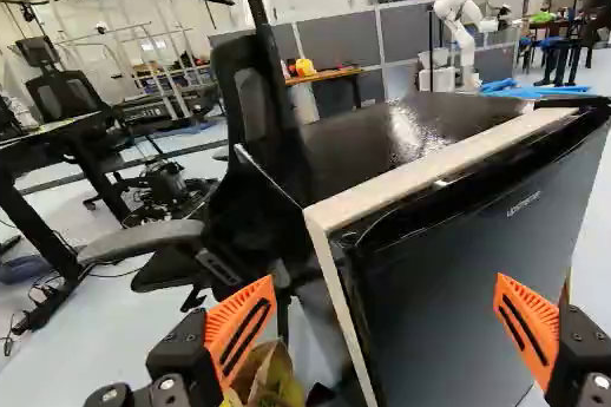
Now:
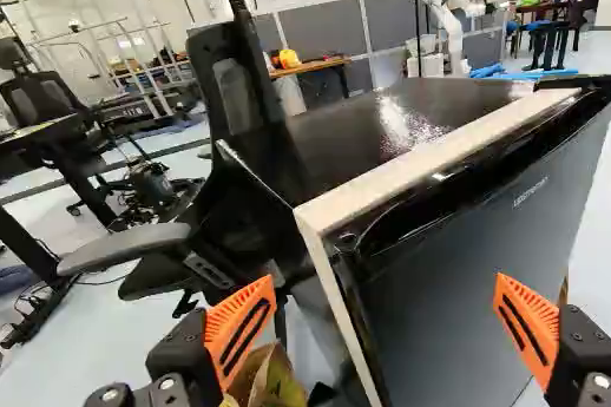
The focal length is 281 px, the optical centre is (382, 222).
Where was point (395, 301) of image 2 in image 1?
[391, 297]
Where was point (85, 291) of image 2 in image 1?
[96, 283]
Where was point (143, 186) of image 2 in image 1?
[158, 185]
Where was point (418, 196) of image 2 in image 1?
[419, 200]
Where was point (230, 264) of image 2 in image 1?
[239, 262]
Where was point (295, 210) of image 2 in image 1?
[304, 211]
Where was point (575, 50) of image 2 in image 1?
[587, 67]
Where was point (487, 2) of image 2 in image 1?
[500, 19]
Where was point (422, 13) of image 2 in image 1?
[436, 27]
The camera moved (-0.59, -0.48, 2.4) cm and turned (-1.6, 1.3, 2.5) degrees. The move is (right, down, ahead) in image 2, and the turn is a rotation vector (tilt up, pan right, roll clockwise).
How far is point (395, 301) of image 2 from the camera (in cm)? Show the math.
In image 1: (391, 297)
Lens distortion: small
Corrected for the turn = (391, 297) rotated by (1.6, -1.3, -2.5) degrees = (388, 288)
Shift in y = 288 − 301 = -13 px
Pixels from centre = 288 − 222 = 66 px
Depth = (focal length × move down − pixels from centre × move ahead) / shift = (281 × (-0.48) − 66 × 2.4) / (-13) = (-134.88 − 158.4) / (-13) = -293.28 / (-13) = 22.6 cm
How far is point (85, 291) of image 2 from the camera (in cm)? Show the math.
In image 1: (96, 283)
Lens distortion: too large to triangulate
Depth ≈ 151.4 cm
